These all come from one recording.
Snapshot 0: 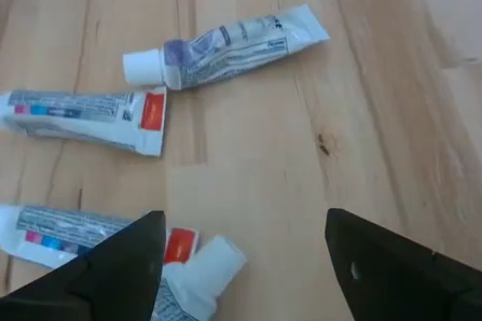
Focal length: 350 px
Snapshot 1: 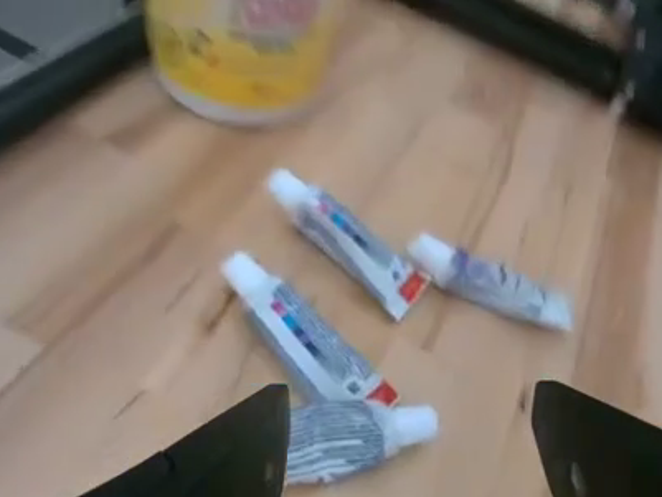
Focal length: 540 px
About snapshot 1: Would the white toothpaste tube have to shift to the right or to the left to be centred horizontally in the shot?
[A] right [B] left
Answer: [B]
